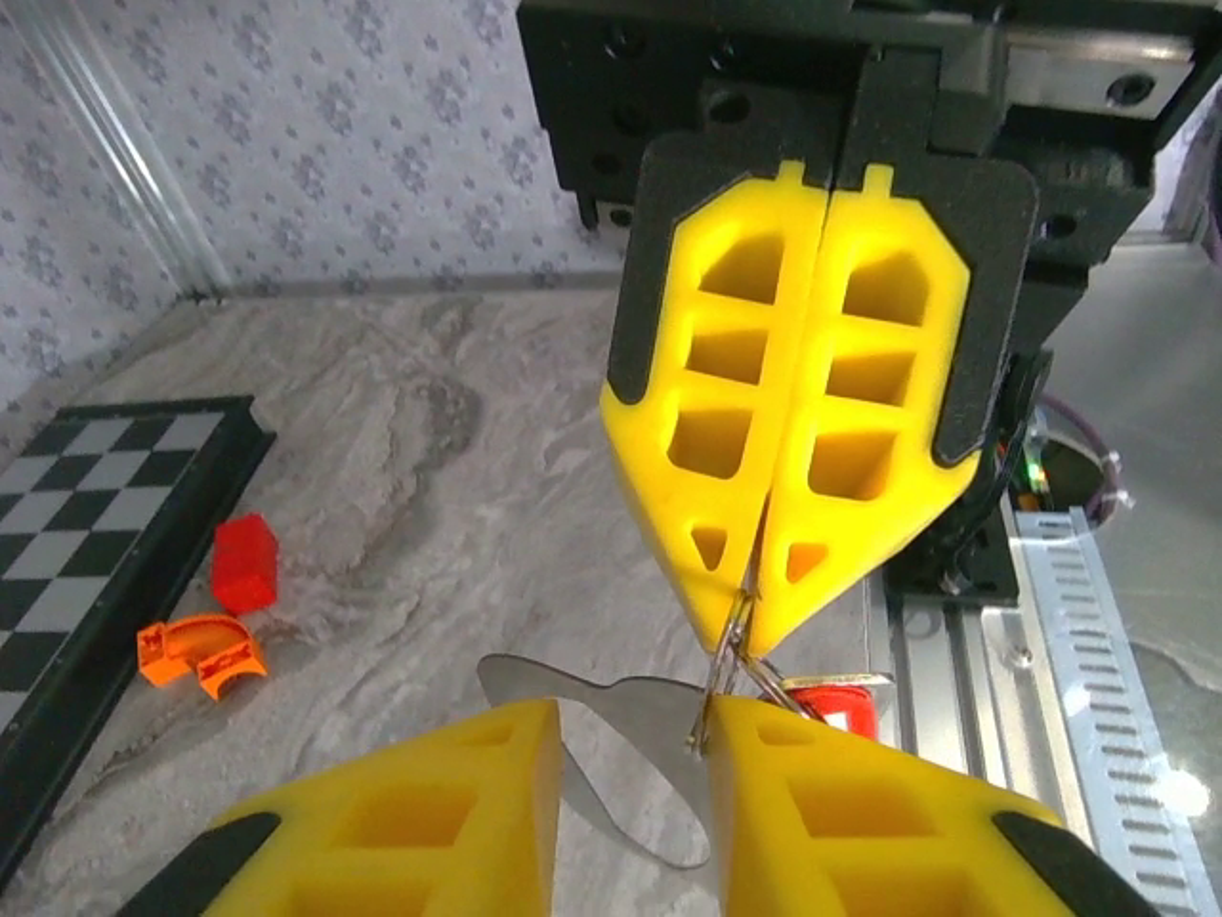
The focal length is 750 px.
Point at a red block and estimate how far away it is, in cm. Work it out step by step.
Pixel: (243, 554)
Edges: (245, 516), (245, 612)
Span in the image = 612 − 516 = 96 px
Actual span ≈ 6.5 cm
Distance from the camera = focal length × actual span / span in the image = 750 × 6.5 / 96 = 50.8 cm
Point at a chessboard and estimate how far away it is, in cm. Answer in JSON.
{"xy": [117, 497], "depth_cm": 52.2}
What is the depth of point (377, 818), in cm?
7.0
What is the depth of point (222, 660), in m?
0.44
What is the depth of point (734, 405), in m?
0.10
